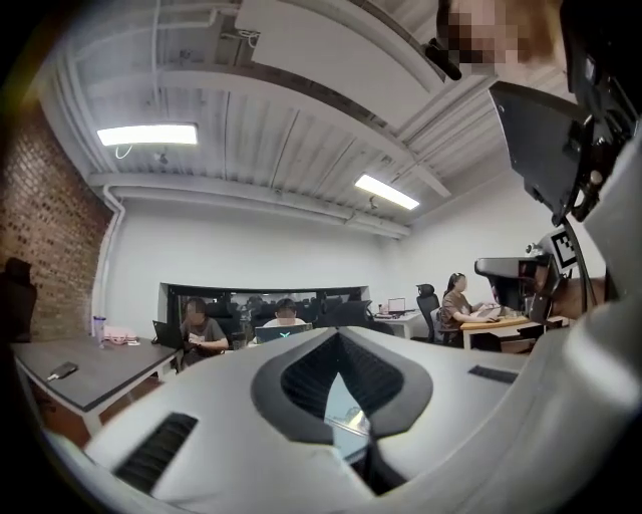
The camera sees the surface at 196,216 at a depth of 1.86 m.
The depth of the surface at 332,215 is 2.22 m.
Relative to the surface at 243,237, the surface at 367,238 is further back by 1.25 m.
